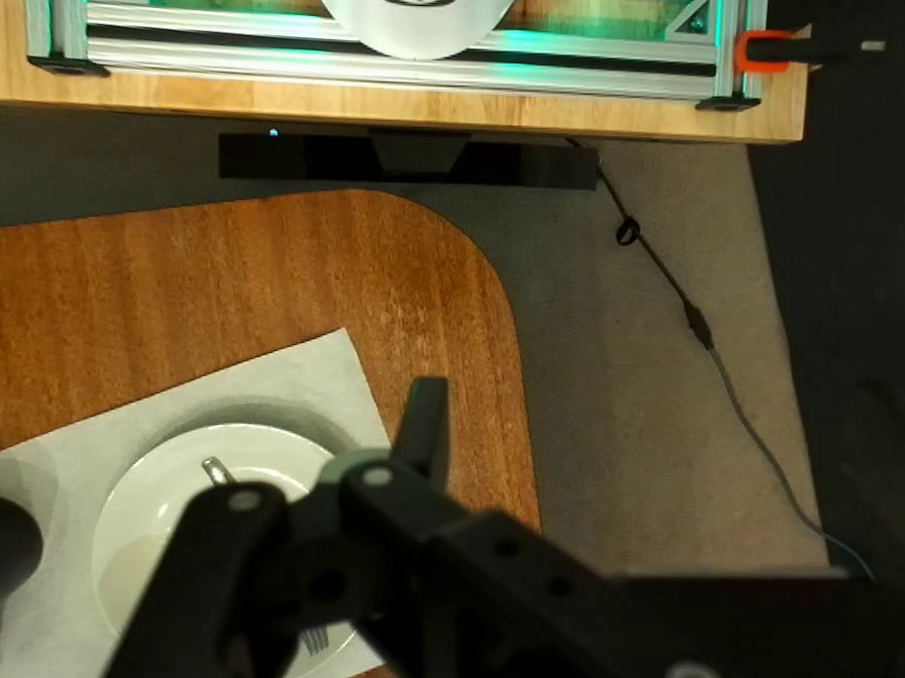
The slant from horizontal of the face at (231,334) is 0°.
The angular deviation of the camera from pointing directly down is 8°.
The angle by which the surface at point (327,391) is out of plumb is 89°.
